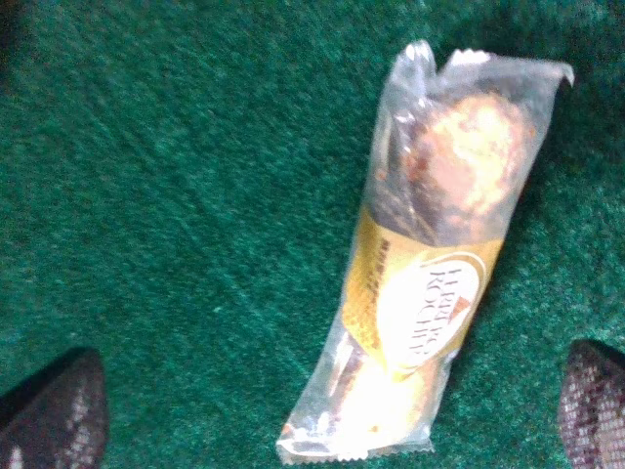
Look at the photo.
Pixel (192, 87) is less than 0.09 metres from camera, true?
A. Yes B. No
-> B.
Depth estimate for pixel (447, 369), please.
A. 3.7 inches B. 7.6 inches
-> B.
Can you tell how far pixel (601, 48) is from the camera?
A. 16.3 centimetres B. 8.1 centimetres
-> A.
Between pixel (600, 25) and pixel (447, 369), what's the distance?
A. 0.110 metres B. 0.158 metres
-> A.
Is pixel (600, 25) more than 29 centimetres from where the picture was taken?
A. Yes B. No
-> B.
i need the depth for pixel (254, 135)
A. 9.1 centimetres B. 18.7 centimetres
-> B.
